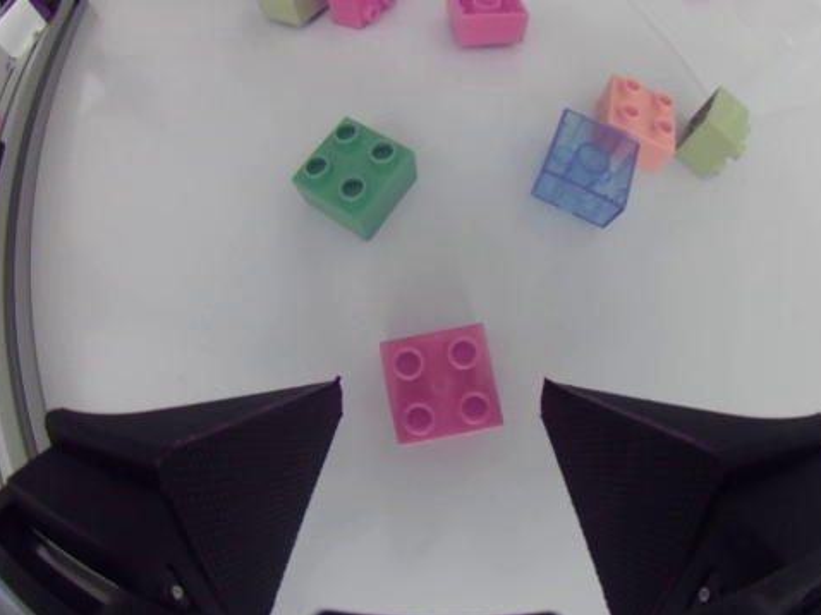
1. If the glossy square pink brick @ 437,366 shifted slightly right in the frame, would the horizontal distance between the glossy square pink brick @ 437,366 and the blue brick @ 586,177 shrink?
yes
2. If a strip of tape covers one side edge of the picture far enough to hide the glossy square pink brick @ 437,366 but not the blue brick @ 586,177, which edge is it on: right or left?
left
